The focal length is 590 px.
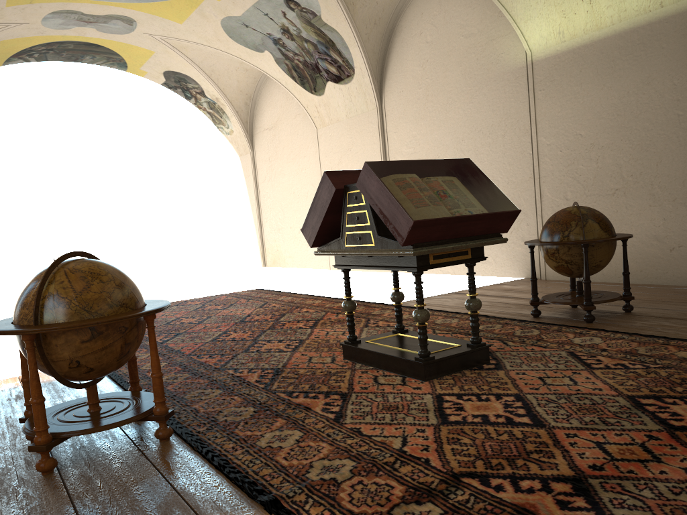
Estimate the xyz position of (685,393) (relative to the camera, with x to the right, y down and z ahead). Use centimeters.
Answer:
(246, 89, 427)

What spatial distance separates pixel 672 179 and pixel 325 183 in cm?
615

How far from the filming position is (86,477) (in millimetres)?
3825

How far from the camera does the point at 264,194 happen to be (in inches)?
837

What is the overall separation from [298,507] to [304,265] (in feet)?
53.8

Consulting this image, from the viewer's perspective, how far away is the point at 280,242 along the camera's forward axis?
67.9 ft

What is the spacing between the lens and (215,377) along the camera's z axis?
235 inches

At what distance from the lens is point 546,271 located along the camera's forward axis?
1121cm

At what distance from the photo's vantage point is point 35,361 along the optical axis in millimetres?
3908

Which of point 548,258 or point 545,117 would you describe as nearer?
point 548,258

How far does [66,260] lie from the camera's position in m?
4.33

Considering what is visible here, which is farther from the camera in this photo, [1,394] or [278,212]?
[278,212]

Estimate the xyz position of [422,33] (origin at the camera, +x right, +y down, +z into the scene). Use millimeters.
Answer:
(1773, -5300, 13380)

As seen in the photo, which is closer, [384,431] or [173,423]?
[384,431]

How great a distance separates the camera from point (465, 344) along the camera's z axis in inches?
223

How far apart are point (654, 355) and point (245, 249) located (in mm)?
19065

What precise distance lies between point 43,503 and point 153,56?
1796 centimetres

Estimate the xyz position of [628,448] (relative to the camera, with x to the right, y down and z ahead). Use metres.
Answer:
(1.65, 1.04, 3.44)

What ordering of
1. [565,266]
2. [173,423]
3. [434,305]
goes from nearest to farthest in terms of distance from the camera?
[173,423]
[565,266]
[434,305]

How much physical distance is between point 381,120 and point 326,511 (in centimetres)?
1296

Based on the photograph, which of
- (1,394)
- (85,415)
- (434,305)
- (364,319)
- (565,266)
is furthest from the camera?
(434,305)

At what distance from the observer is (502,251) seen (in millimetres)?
12175

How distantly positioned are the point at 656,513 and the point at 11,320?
4.28 meters
